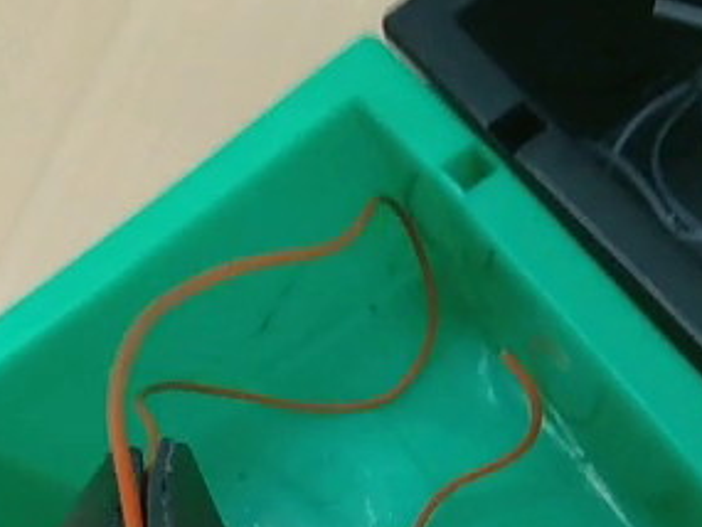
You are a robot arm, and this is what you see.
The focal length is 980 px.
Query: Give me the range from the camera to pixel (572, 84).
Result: 21.0 cm
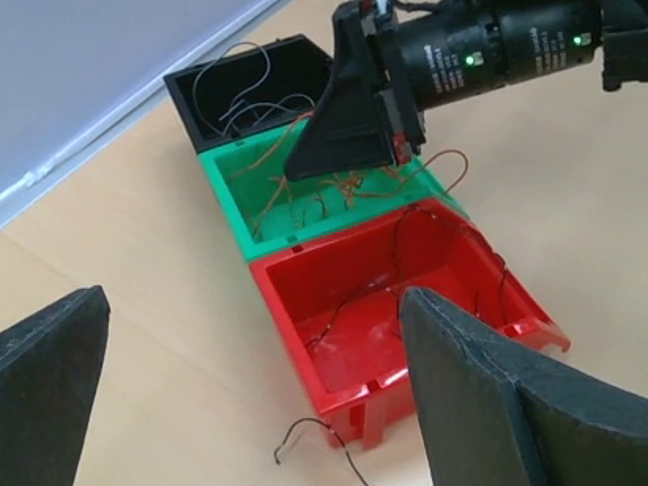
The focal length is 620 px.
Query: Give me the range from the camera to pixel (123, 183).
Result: 57.6 cm
